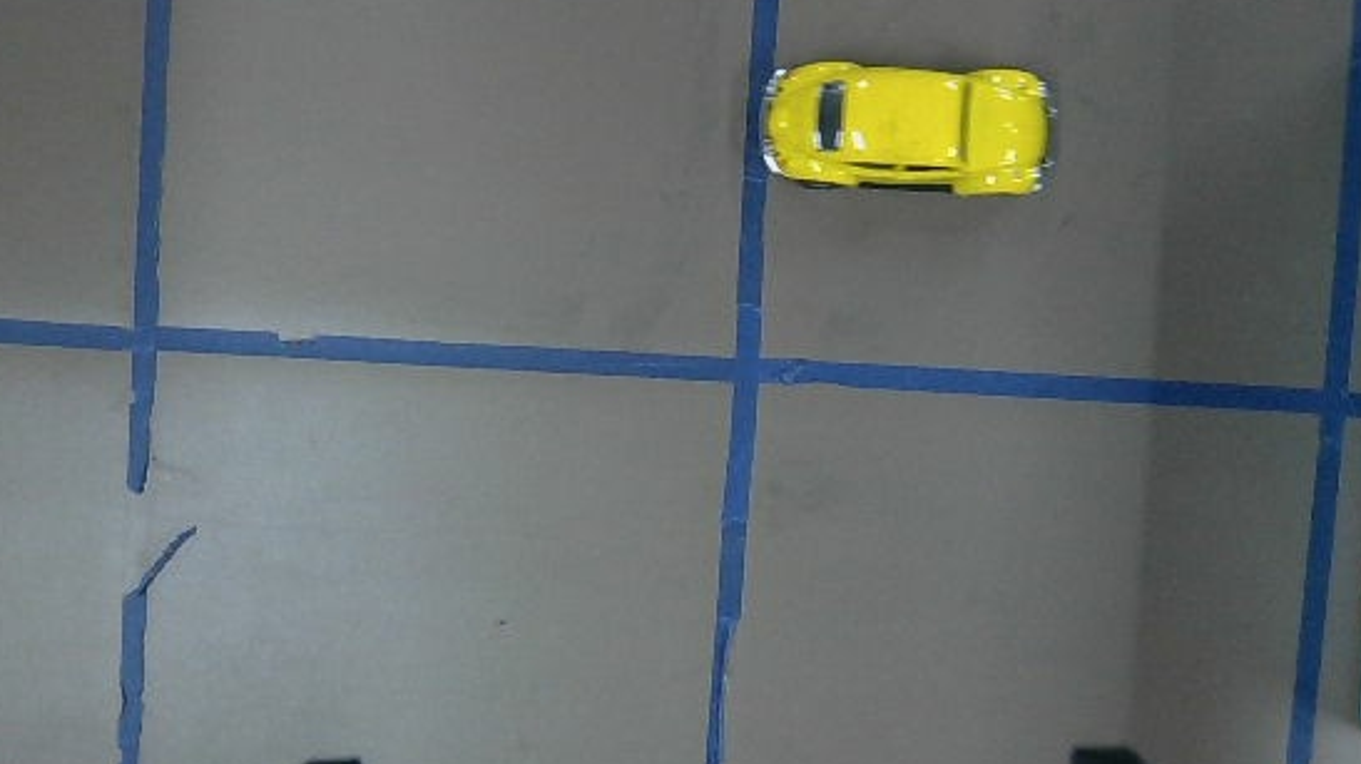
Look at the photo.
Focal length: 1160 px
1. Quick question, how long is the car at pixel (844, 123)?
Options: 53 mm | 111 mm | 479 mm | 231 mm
111 mm
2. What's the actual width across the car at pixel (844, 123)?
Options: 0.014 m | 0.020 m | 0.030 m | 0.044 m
0.044 m
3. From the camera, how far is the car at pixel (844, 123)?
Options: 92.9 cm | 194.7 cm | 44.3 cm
44.3 cm
